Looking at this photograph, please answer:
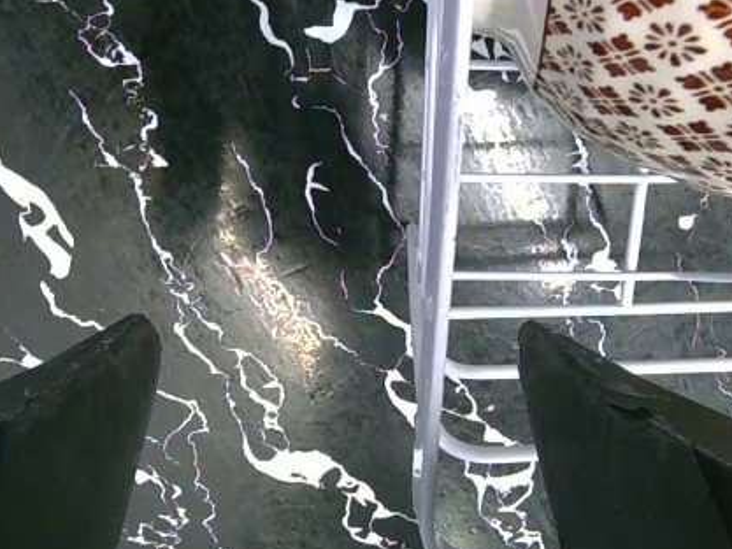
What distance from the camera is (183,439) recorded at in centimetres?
23.9

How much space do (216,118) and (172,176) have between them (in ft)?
0.074

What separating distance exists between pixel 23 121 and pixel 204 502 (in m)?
0.144

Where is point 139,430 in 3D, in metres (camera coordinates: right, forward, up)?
(-0.045, 0.136, -0.031)

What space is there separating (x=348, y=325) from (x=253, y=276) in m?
0.036

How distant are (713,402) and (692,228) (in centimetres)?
7.1

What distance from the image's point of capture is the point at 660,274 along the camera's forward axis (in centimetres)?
23.4

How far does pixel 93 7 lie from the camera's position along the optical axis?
187mm

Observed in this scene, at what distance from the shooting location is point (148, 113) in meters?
0.199

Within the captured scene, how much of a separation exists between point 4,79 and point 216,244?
0.078 metres

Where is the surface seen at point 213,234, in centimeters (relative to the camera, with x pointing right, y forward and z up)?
(-4.8, 21.4, 1.3)

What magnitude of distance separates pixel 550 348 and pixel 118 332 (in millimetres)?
82

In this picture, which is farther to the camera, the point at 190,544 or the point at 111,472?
the point at 190,544

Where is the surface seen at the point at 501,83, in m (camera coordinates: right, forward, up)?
(0.041, 0.207, 0.058)

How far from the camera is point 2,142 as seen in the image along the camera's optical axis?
0.198m

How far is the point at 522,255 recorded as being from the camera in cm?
22.8

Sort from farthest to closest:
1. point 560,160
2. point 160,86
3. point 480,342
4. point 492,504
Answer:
point 492,504 → point 480,342 → point 560,160 → point 160,86

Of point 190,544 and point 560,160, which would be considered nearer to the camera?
point 560,160

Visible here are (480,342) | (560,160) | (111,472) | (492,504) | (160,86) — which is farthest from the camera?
(492,504)

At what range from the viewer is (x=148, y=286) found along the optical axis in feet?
0.716

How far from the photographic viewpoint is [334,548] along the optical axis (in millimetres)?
263

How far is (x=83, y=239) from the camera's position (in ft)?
0.691

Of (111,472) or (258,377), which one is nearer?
(111,472)
